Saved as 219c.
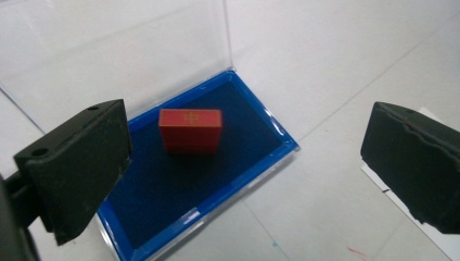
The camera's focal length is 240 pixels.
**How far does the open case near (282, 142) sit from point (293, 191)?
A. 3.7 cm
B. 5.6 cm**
A.

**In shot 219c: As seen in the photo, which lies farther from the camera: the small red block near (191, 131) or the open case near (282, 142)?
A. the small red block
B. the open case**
B.

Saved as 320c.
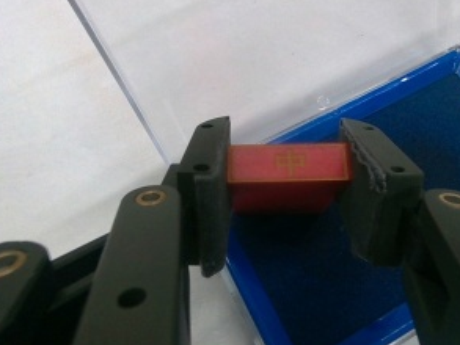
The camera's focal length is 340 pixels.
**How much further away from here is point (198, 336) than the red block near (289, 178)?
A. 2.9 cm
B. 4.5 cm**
A.

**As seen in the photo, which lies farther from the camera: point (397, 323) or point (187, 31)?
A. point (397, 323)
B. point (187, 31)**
B.

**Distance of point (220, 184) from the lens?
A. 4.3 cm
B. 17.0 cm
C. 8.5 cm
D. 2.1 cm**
C.

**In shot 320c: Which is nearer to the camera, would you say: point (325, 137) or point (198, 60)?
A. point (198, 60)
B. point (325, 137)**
B.

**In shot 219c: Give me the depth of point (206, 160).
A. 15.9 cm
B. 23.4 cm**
A.

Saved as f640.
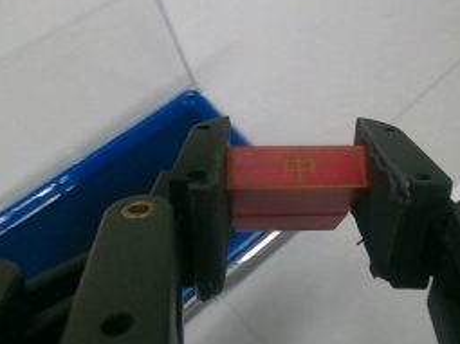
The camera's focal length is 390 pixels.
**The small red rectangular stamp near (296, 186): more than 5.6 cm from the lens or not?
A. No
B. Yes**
B.

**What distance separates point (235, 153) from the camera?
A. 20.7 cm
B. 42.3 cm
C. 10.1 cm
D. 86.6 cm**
C.

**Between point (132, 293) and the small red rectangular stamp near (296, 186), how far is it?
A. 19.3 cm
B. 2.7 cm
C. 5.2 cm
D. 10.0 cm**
C.

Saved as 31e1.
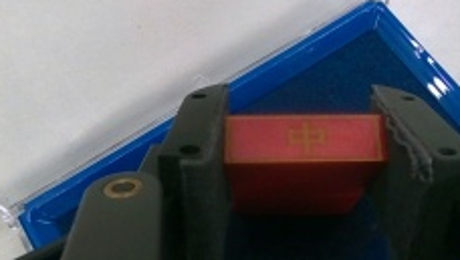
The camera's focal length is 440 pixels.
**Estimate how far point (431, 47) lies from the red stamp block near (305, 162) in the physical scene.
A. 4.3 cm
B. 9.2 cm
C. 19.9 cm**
B.

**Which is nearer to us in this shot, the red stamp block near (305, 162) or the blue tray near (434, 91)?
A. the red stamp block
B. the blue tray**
A.

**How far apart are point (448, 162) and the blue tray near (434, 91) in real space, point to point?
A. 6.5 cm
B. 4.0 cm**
A.

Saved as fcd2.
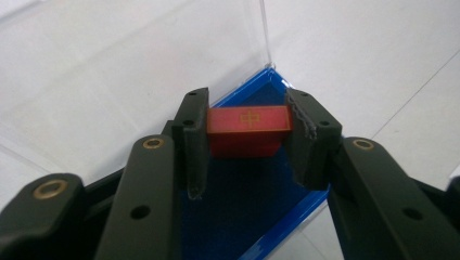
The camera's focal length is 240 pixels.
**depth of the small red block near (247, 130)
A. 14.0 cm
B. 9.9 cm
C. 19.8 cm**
B.

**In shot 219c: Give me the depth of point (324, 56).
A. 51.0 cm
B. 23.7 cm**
B.

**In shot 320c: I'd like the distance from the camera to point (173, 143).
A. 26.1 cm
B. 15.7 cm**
B.

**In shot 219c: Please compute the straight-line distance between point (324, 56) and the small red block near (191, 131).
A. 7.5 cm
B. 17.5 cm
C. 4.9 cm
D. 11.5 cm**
B.

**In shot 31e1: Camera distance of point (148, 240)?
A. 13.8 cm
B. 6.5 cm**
B.

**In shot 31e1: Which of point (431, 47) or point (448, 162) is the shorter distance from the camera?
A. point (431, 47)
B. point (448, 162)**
B.

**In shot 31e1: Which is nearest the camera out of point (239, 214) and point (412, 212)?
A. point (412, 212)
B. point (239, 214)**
A.

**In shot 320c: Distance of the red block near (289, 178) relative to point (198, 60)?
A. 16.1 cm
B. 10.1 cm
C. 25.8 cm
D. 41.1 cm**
B.

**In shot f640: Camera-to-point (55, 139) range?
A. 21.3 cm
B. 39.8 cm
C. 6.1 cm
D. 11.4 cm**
A.

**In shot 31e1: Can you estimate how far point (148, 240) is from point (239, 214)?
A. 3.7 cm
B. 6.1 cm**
B.

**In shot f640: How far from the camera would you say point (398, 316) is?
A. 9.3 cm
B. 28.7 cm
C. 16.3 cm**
C.

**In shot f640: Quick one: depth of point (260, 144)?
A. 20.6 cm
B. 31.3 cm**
A.

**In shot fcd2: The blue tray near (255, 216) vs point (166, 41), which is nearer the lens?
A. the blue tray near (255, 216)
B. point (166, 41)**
A.

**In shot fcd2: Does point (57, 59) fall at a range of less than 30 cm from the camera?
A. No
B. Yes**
B.

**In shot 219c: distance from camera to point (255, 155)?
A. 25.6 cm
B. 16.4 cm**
B.

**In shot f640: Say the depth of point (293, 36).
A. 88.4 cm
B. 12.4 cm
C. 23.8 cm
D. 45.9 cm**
C.

